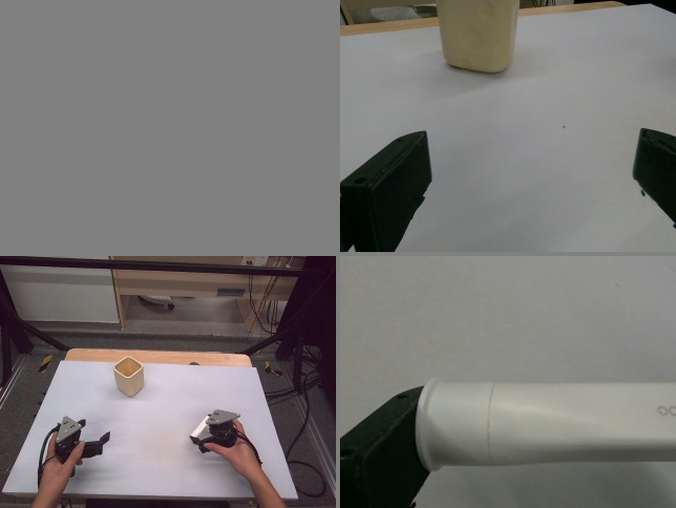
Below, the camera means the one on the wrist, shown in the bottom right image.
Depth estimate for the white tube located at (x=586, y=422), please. That's 0.069 m.
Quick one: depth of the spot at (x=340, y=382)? Depth: 0.155 m.
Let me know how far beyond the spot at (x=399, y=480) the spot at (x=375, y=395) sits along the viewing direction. 0.080 m, approximately.
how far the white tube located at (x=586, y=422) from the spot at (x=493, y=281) That's roughly 0.142 m.
